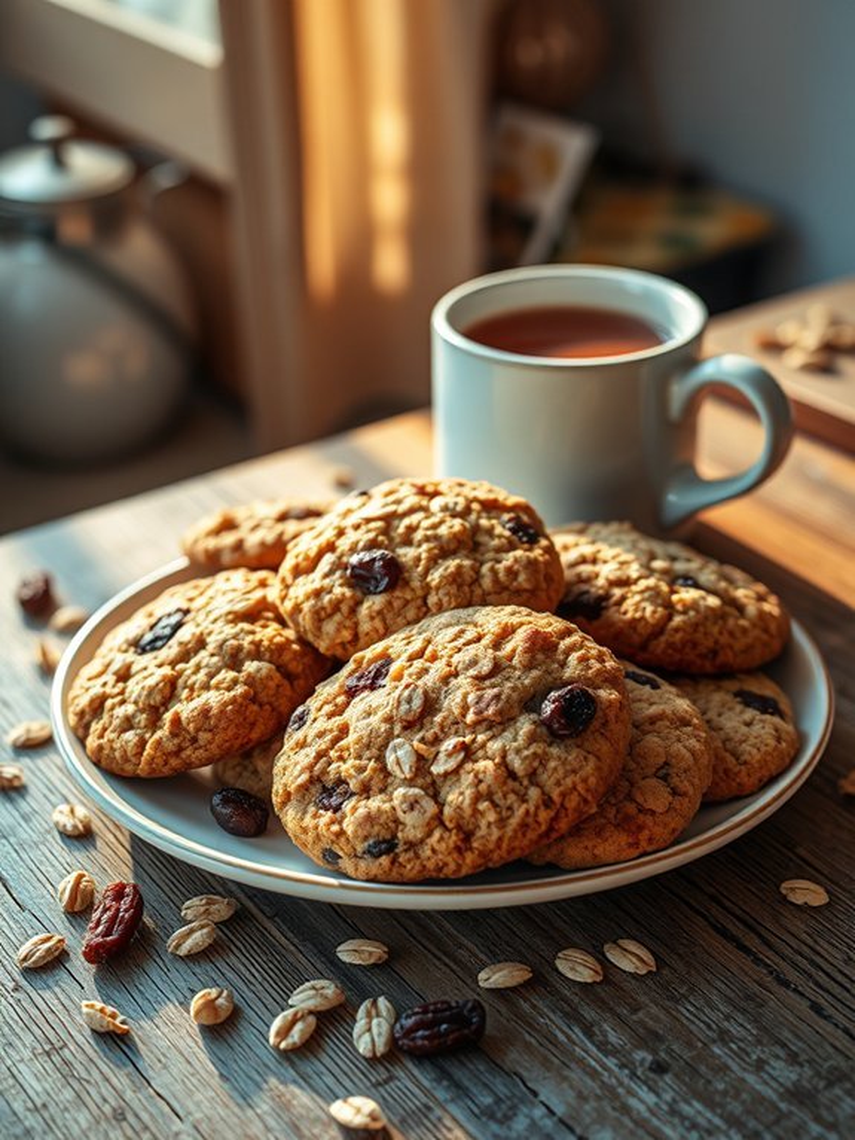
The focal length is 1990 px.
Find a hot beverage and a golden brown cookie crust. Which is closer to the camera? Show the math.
Hot beverage: pixel (565, 332), depth: about 65.6 cm
Golden brown cookie crust: pixel (452, 746), depth: about 48.1 cm
Compare the depths: 48.1 < 65.6
Closer to the camera: golden brown cookie crust
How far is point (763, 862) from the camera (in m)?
0.524
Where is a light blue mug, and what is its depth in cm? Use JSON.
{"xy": [592, 402], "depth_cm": 60.4}
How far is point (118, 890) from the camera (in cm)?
51.2
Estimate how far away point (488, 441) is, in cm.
62.2
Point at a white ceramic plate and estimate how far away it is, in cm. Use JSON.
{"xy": [497, 887], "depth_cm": 47.3}
